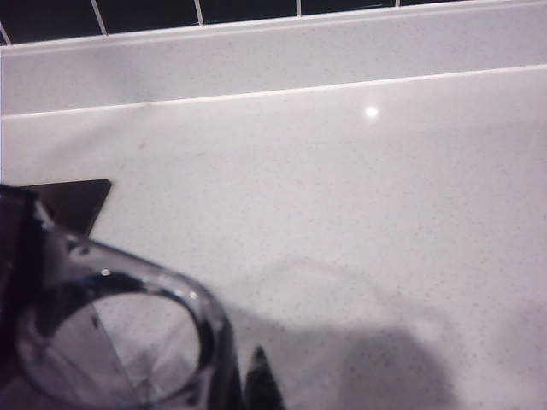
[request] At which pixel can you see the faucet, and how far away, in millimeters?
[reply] No faucet in view, so I can't say.
